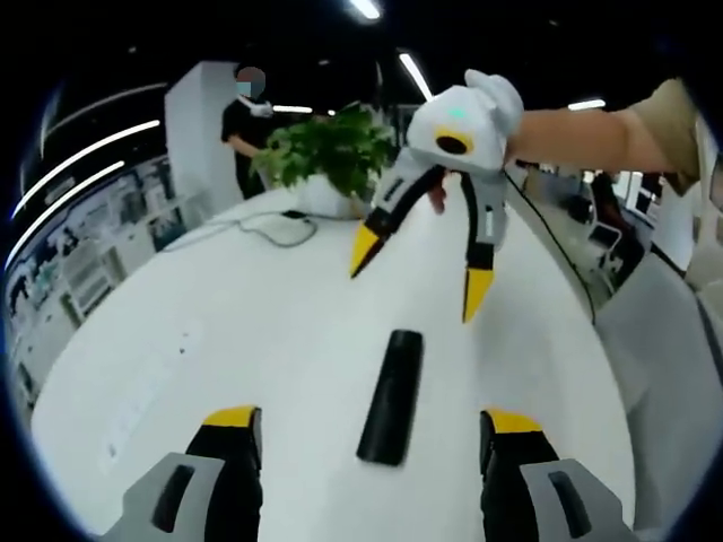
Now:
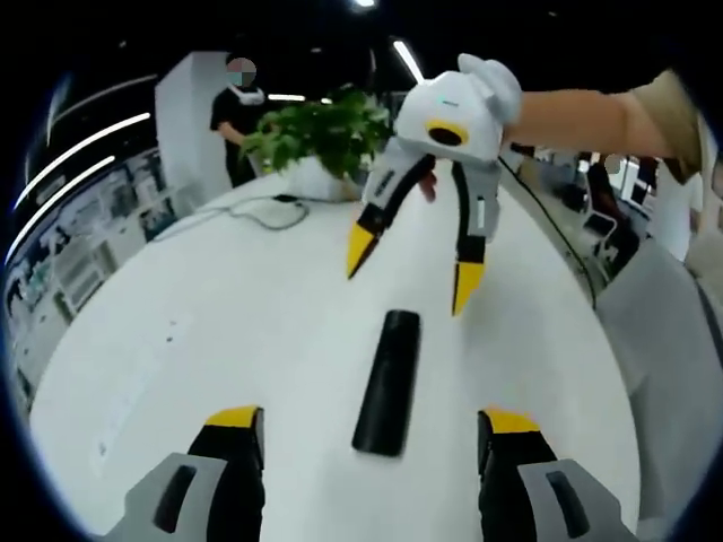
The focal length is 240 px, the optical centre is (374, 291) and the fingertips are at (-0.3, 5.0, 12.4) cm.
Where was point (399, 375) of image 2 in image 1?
[402, 390]
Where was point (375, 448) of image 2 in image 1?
[379, 458]
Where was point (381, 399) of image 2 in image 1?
[385, 413]
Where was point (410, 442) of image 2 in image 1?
[412, 452]
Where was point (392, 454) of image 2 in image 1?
[395, 464]
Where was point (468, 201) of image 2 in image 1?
[476, 210]
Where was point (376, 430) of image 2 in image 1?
[380, 442]
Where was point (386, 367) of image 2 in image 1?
[391, 383]
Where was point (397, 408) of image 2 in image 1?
[399, 421]
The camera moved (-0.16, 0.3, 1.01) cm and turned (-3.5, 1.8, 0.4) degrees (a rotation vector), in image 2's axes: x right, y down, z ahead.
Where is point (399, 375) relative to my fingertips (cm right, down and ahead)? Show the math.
In image 1: (402, 390)
Lens distortion: small
With the camera's turn undone = (402, 390) rotated by (3.5, -1.8, -0.4) degrees = (394, 373)
Disparity in x = 394 - 399 = -5 px, too small to triangulate
Estimated depth ≈ 19.3 cm
Right of the camera ≈ 2.1 cm
Down from the camera ≈ 7.0 cm
From the fingertips = (right, down, depth) - fingertips = (2.1, 7.0, 19.3) - (-0.3, 5.0, 12.4) = (2.4, 2.0, 6.9) cm
Would the fingertips close on that exact spot? no
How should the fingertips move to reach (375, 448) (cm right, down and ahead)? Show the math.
In image 1: (379, 458)
Lens distortion: too large to triangulate
Estimated depth ≈ 14.5 cm
Right of the camera ≈ 0.1 cm
Down from the camera ≈ 11.2 cm
From the fingertips = (right, down, depth) - fingertips = (0.1, 11.2, 14.5) - (-0.3, 5.0, 12.4) = (0.4, 6.2, 2.1) cm
Would the fingertips close on that exact spot? no
